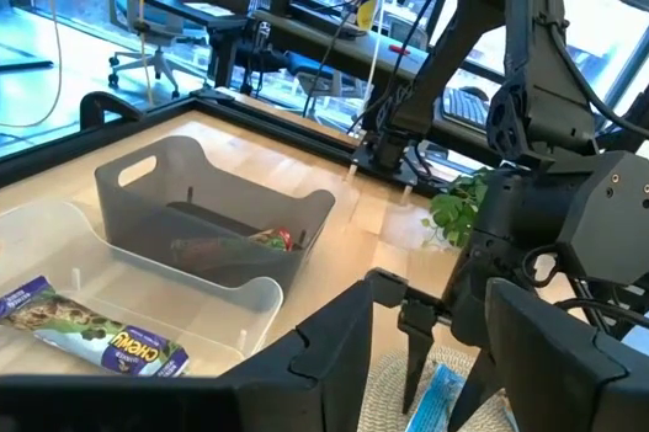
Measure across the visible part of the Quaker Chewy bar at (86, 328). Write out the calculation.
Real size: about 13.5 cm
Endpoints: (6, 295), (184, 368)
Apparent size = sqrt((184 - 6)^2 + (368 - 295)^2) = 192 px
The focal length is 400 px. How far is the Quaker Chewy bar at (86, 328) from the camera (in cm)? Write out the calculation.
Depth = focal length * real size / apparent size = 400 * 13.5 / 192 = 28.1 cm
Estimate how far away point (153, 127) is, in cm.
60.2
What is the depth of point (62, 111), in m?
2.186
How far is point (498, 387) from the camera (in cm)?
30.7
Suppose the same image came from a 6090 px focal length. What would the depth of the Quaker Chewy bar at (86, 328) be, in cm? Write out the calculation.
Depth = focal length * real size / apparent size = 6090 * 13.5 / 192 = 428.2 cm
